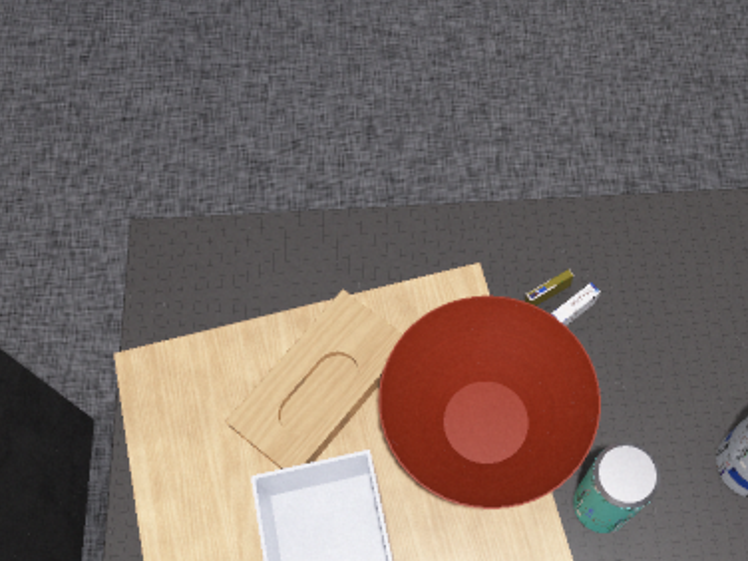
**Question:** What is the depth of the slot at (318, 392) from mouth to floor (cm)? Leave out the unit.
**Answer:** 1.1

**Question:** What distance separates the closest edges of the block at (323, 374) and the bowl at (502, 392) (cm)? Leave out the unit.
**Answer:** 3.9

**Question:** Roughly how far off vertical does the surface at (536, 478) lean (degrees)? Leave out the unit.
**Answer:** 34

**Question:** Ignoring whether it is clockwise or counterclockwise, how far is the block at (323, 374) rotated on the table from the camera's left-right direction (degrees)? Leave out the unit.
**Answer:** 50

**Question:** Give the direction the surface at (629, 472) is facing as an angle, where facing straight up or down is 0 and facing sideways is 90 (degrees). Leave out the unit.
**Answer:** 0

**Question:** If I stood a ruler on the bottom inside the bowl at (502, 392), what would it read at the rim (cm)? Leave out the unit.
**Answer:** 7.9

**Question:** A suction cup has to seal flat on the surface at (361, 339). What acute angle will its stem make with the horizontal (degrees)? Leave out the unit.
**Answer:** 90

